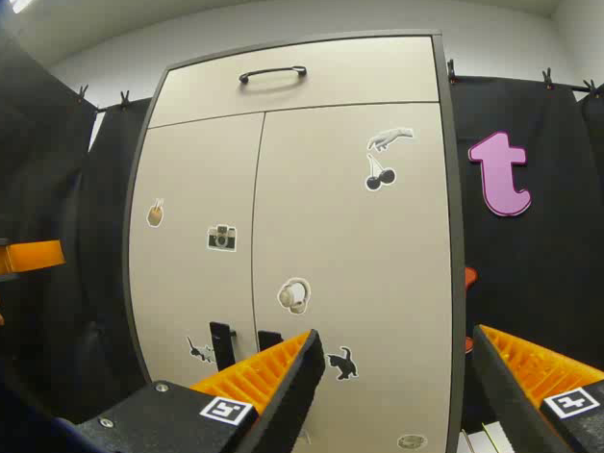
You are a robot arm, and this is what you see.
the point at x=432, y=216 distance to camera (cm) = 36.2
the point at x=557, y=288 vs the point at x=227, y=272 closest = point at x=227, y=272
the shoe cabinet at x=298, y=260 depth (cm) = 41.2
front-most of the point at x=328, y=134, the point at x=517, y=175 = point at x=328, y=134
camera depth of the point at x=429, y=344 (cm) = 33.8
